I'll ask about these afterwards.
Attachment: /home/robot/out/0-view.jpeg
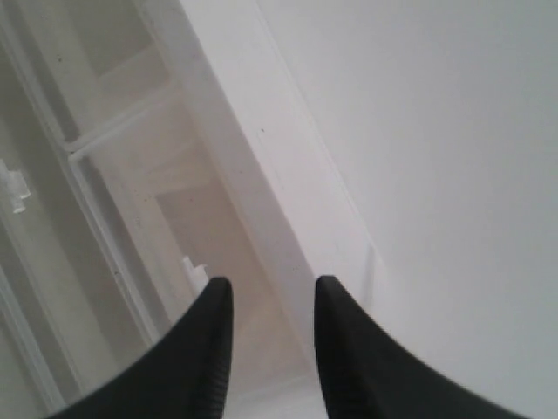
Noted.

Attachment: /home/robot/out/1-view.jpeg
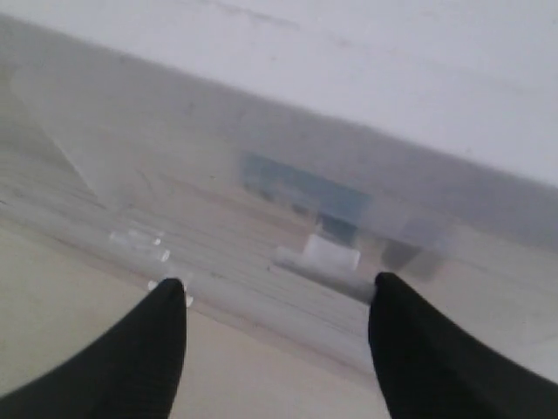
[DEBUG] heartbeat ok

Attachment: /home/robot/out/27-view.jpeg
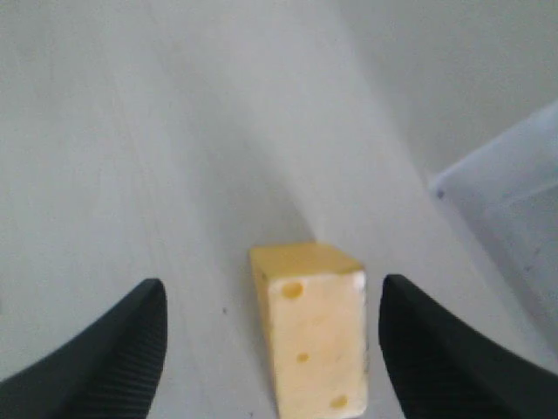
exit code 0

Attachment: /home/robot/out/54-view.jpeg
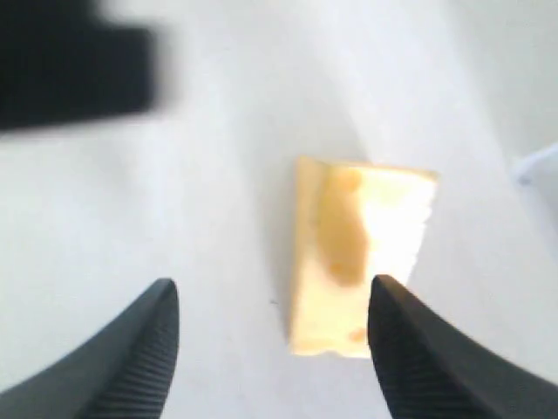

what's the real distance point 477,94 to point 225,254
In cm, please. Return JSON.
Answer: {"result_cm": 13.1}
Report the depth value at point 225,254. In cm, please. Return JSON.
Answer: {"result_cm": 15.6}
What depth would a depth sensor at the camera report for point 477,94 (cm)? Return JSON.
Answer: {"result_cm": 19.2}
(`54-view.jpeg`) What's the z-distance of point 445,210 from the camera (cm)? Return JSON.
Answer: {"result_cm": 17.4}
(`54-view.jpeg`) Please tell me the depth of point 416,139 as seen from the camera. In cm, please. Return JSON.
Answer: {"result_cm": 18.1}
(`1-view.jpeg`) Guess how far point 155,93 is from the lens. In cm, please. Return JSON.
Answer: {"result_cm": 9.3}
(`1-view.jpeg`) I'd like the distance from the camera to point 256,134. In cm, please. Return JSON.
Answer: {"result_cm": 9.1}
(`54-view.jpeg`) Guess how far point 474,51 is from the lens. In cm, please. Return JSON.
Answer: {"result_cm": 19.8}
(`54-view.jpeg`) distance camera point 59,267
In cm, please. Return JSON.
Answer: {"result_cm": 14.6}
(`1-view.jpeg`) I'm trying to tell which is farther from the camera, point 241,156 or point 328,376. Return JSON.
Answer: {"result": "point 328,376"}
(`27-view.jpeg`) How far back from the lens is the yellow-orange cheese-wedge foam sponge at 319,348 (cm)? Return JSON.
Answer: {"result_cm": 14.0}
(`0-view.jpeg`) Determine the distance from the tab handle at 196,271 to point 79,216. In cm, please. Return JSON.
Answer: {"result_cm": 7.0}
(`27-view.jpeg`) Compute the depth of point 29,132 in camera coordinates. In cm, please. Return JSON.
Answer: {"result_cm": 19.2}
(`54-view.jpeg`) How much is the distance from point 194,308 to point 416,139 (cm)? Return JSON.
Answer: {"result_cm": 11.2}
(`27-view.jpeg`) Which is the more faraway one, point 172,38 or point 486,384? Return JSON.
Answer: {"result": "point 172,38"}
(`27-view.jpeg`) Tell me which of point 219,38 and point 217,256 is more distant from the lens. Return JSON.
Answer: {"result": "point 219,38"}
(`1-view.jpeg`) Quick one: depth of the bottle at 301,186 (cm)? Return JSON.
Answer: {"result_cm": 10.4}
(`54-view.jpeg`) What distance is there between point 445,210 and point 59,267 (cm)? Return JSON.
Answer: {"result_cm": 14.5}
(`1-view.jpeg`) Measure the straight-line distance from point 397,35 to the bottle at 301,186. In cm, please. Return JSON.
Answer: {"result_cm": 3.9}
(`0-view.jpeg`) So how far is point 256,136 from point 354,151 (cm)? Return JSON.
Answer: {"result_cm": 21.7}
